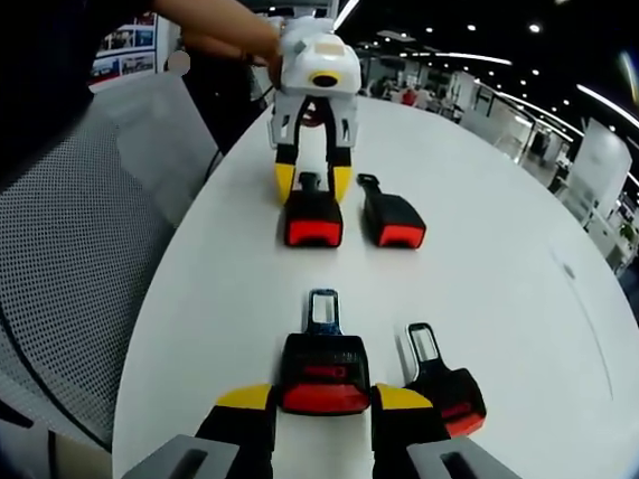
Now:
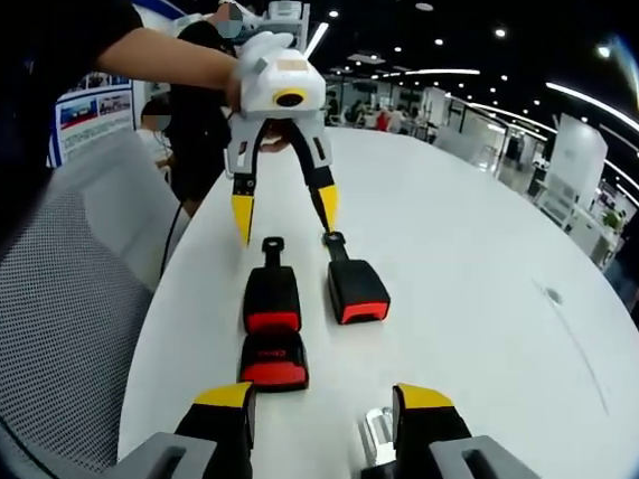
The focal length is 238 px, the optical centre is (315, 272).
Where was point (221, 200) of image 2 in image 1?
[257, 146]
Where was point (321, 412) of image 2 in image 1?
[359, 323]
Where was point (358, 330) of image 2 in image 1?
[394, 255]
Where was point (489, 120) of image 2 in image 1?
[517, 112]
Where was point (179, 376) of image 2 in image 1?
[209, 284]
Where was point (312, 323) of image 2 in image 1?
[350, 242]
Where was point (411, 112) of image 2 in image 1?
[438, 93]
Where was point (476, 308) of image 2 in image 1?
[498, 259]
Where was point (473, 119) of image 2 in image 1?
[501, 108]
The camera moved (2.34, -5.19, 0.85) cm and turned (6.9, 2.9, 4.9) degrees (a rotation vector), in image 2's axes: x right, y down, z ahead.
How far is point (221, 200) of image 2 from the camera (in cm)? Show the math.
Same point in image 1: (257, 146)
Lens distortion: too large to triangulate
Depth by eye ≈ 42.3 cm
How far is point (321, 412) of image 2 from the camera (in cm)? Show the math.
Same point in image 1: (359, 323)
Lens distortion: too large to triangulate
Depth by eye ≈ 16.2 cm
